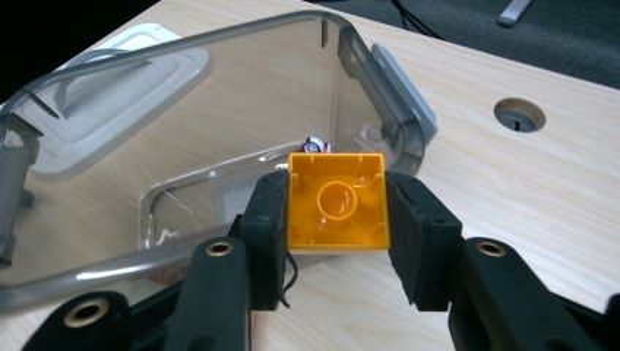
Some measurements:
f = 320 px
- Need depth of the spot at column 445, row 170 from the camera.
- 30.3 centimeters.
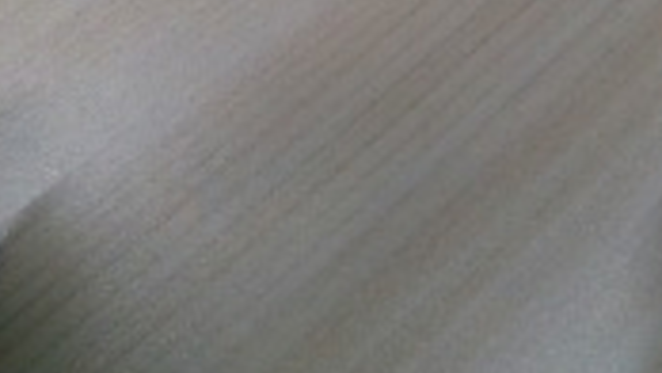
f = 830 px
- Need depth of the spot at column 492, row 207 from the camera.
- 10.3 centimeters.
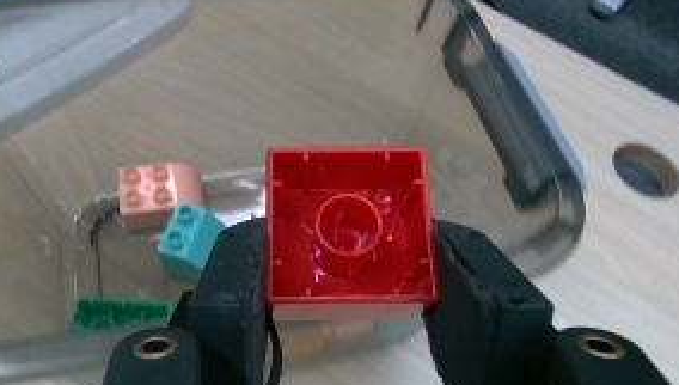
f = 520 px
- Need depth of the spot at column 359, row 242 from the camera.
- 10.4 centimeters.
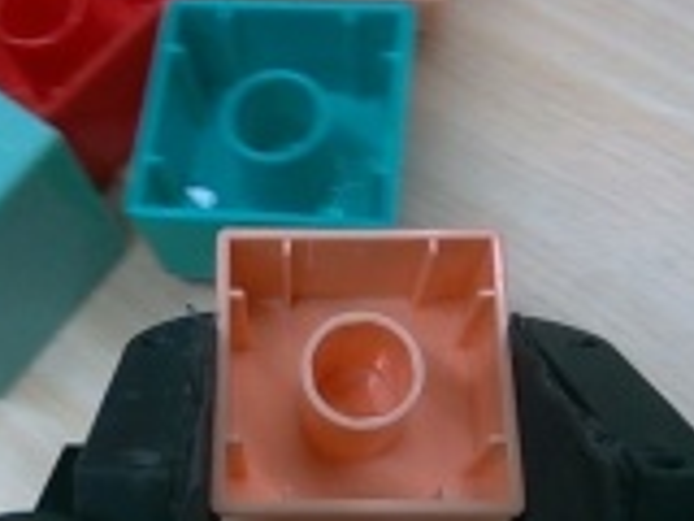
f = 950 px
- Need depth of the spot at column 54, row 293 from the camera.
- 12.3 centimeters.
